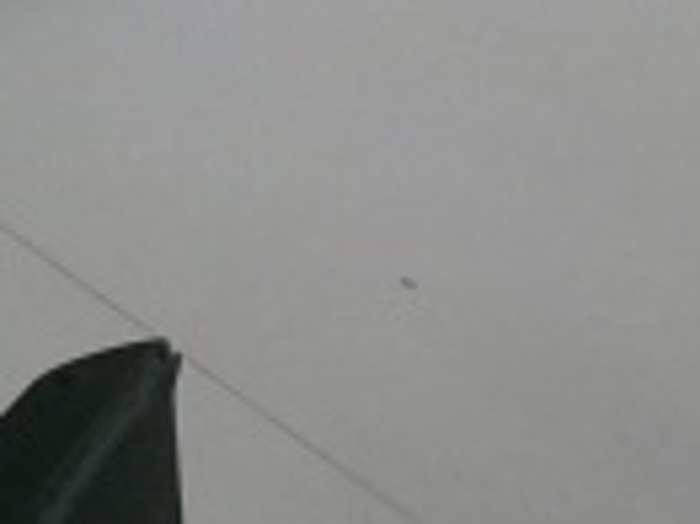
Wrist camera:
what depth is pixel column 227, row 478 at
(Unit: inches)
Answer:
8.3 in.
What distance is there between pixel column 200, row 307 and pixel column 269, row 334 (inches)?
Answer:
0.7 in.
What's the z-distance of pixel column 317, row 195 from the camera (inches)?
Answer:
10.4 in.
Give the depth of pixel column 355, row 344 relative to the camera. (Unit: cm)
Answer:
23.1 cm.
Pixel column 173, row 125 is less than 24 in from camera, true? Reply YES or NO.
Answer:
YES.
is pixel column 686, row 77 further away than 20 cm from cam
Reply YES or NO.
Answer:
YES.
